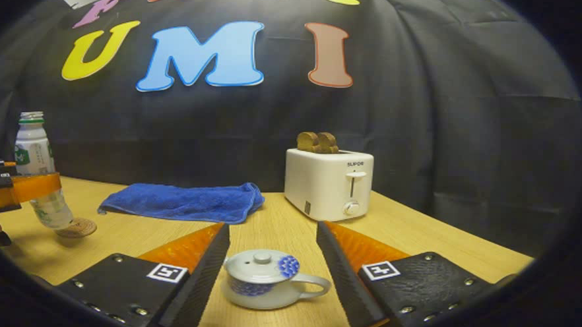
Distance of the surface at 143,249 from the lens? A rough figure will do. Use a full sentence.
From the lens, the surface at 143,249 is about 213 mm away.
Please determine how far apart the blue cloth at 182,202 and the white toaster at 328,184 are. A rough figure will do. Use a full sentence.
The direct distance between the blue cloth at 182,202 and the white toaster at 328,184 works out to 306 mm.
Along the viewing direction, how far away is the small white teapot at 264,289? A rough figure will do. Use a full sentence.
The small white teapot at 264,289 appears at a camera distance of 140 mm.
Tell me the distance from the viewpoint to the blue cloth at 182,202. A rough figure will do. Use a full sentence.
From the viewpoint of this photo, the blue cloth at 182,202 is 371 mm away.
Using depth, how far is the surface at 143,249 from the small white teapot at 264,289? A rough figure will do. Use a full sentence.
distance from the surface at 143,249 to the small white teapot at 264,289 is roughly 217 mm
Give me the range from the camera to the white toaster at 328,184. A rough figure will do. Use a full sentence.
Measured from the camera, the white toaster at 328,184 is 386 mm away.
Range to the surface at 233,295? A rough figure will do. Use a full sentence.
As far as I can tell, the surface at 233,295 is 147 mm from the camera.
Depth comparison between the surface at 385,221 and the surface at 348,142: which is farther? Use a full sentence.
Of the two, the surface at 385,221 and the surface at 348,142, the farther is the surface at 348,142.
